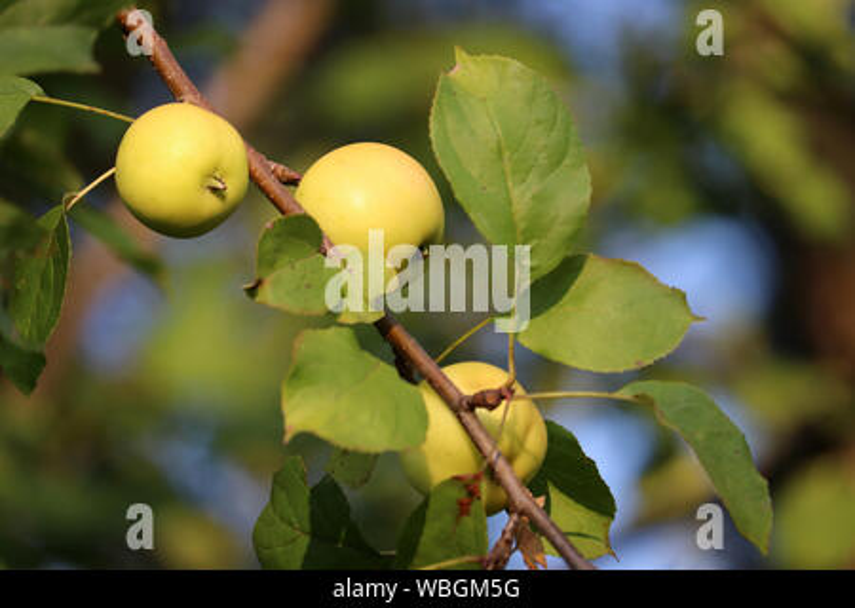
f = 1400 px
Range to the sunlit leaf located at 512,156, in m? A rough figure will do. Approximately 0.48 m.
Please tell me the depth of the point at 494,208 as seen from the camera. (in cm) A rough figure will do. Roughly 48 cm.
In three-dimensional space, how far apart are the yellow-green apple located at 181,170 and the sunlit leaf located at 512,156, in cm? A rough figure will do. approx 11 cm
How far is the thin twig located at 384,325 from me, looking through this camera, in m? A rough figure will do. About 0.46 m.
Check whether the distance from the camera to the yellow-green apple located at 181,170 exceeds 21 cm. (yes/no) yes
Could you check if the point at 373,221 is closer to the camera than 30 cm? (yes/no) no
